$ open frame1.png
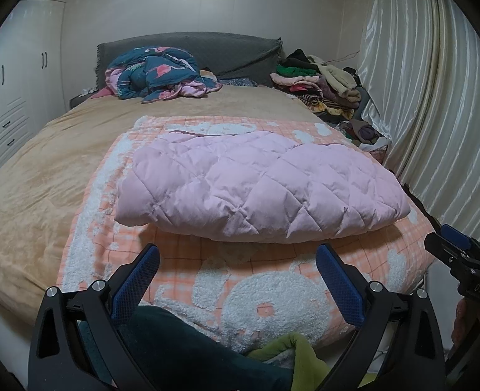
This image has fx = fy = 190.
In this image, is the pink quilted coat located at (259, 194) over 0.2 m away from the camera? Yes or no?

yes

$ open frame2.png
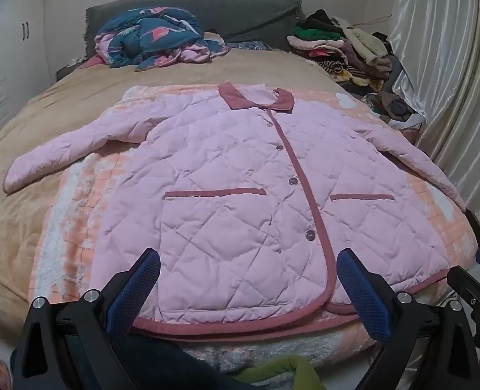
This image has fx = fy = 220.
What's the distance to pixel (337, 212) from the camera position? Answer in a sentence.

In this image, the depth of pixel (337, 212) is roughly 0.305 m.

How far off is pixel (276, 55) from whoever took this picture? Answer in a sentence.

The camera sees pixel (276, 55) at a depth of 1.495 m.

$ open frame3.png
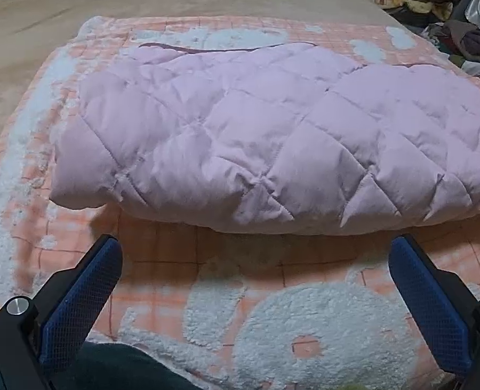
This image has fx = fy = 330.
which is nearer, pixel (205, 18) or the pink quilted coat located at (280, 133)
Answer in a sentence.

Between the pink quilted coat located at (280, 133) and pixel (205, 18), the nearer to the camera turns out to be the pink quilted coat located at (280, 133).

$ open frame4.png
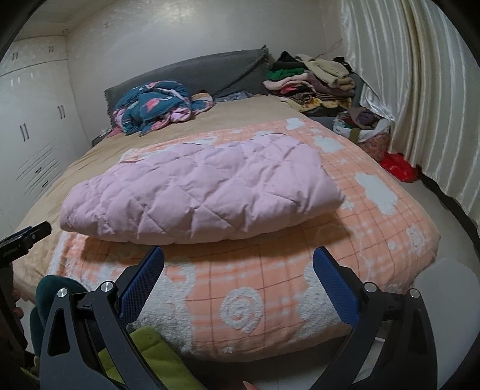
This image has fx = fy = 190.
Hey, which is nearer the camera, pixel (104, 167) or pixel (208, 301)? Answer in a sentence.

Out of pixel (104, 167) and pixel (208, 301), closest to the camera is pixel (208, 301).

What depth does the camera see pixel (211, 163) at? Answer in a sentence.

Pixel (211, 163) lies at roughly 0.337 m from the camera.

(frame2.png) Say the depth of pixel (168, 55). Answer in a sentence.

Pixel (168, 55) is at a depth of 1.032 m.

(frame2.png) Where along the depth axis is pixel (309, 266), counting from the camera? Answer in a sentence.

The distance from the camera to pixel (309, 266) comes out to 0.249 m.

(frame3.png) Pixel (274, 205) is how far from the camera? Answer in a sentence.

Pixel (274, 205) sits 0.253 m from the camera.

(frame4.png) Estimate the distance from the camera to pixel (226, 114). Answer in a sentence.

In camera coordinates, pixel (226, 114) has a depth of 1.208 m.

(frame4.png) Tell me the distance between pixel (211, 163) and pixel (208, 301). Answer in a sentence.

The 3D distance between pixel (211, 163) and pixel (208, 301) comes to 0.239 m.

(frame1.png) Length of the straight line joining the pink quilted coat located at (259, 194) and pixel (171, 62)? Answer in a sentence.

The pink quilted coat located at (259, 194) and pixel (171, 62) are 1.454 m apart.

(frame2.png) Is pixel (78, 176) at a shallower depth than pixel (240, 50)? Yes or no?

yes

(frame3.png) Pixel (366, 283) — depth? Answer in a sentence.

The camera is separated from pixel (366, 283) by 0.303 m.

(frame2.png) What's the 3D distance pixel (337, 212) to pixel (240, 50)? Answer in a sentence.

The Euclidean distance from pixel (337, 212) to pixel (240, 50) measures 1.699 m.

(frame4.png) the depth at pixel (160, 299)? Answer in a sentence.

Pixel (160, 299) sits 0.247 m from the camera.

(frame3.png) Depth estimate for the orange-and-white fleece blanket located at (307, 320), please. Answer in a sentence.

The image puts the orange-and-white fleece blanket located at (307, 320) at a depth of 0.280 m.

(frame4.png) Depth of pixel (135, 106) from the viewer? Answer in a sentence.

The z-distance from the camera to pixel (135, 106) is 1.357 m.

